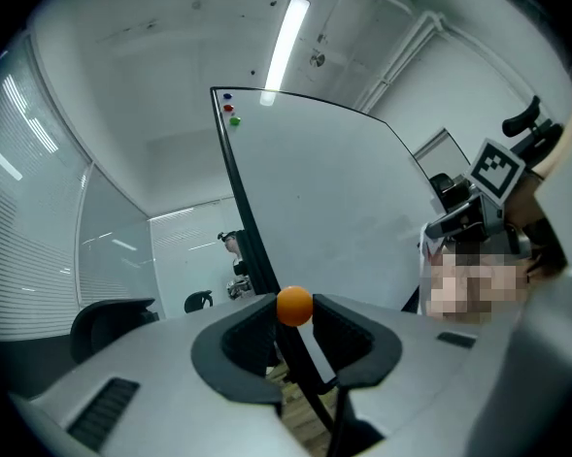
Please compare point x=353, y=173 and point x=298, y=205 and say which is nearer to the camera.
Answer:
point x=298, y=205
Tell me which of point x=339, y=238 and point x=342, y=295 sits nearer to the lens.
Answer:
point x=342, y=295
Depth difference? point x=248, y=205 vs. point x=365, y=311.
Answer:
191 mm
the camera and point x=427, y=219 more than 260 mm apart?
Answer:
yes
